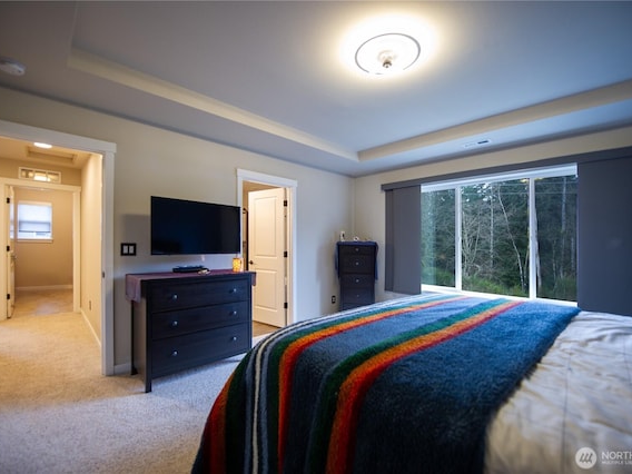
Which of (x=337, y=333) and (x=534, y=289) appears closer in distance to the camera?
(x=337, y=333)

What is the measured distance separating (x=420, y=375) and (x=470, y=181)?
143 inches

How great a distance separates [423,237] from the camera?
4290 millimetres

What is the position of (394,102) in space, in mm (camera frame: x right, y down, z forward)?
(714, -1214, 2675)

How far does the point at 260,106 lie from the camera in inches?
109

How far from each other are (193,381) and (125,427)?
26.8 inches

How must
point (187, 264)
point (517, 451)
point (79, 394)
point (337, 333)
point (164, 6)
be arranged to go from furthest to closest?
point (187, 264), point (79, 394), point (164, 6), point (337, 333), point (517, 451)

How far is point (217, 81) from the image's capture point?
236cm

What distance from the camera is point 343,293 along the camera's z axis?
14.5ft

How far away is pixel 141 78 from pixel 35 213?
22.7 feet

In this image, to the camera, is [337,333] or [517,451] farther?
[337,333]

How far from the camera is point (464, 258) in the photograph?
3.99 meters

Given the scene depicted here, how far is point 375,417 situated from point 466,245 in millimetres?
3648

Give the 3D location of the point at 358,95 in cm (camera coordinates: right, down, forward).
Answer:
(37, -122, 255)

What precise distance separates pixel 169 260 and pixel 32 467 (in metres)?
1.72

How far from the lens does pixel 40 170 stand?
4871mm

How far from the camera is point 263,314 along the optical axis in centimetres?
454

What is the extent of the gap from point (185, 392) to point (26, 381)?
1.42 metres

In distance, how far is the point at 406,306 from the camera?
1.91 meters

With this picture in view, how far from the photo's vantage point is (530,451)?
0.66 metres

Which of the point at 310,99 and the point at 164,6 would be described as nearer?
the point at 164,6

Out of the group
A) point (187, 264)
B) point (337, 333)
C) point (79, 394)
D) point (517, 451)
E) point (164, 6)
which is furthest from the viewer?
point (187, 264)

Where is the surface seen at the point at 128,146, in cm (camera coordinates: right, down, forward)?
(-175, -85, 281)
